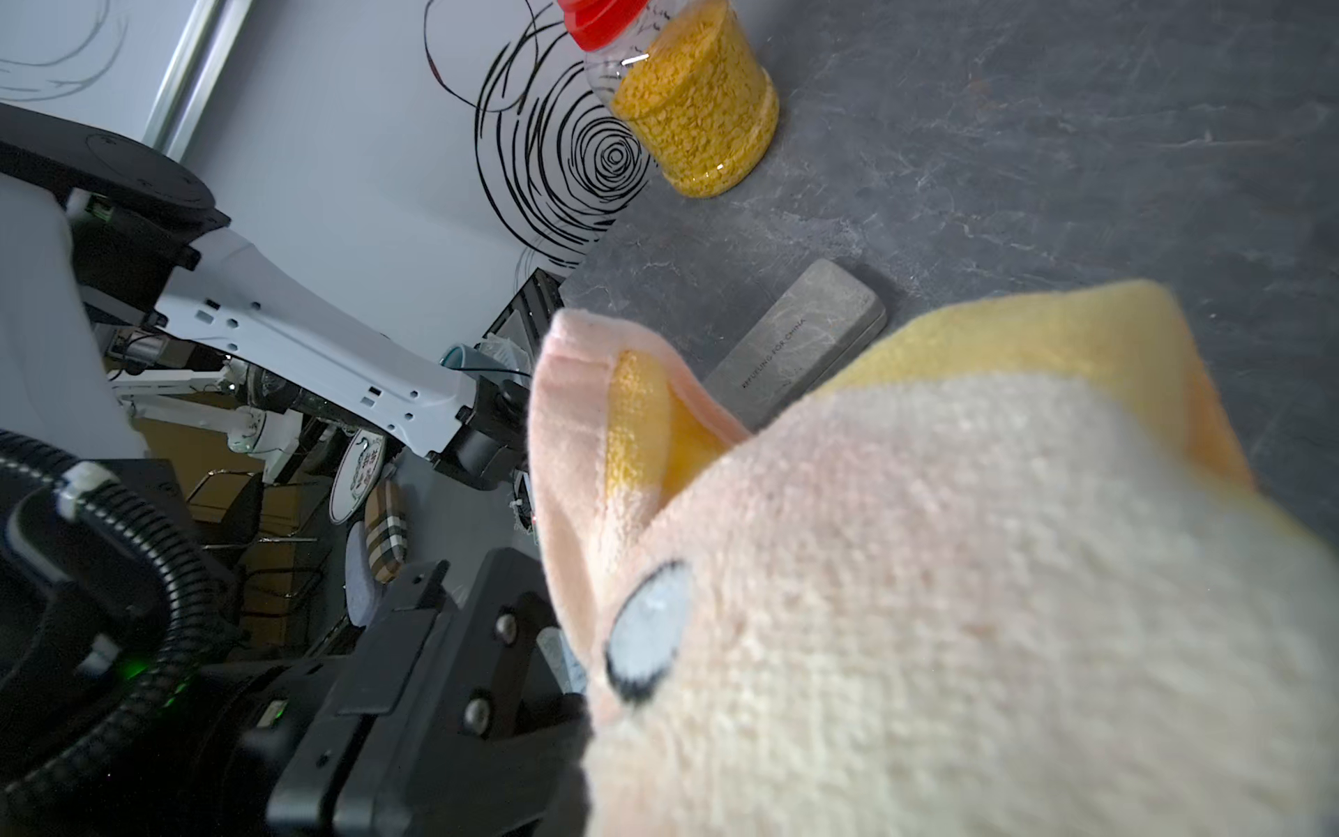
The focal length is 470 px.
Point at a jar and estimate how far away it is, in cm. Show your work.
Location: (676, 77)
Edge pixels: (610, 112), (746, 40)
Apparent size = √((746 − 610)² + (112 − 40)²) = 154 px
Physical size ≈ 13.6 cm
Depth = focal length × physical size ÷ apparent size = 470 × 13.6 ÷ 154 = 41.5 cm
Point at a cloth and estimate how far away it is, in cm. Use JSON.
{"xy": [983, 612], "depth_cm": 4.3}
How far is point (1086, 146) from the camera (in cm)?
30.7
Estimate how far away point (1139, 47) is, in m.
0.30
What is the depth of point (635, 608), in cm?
6.4
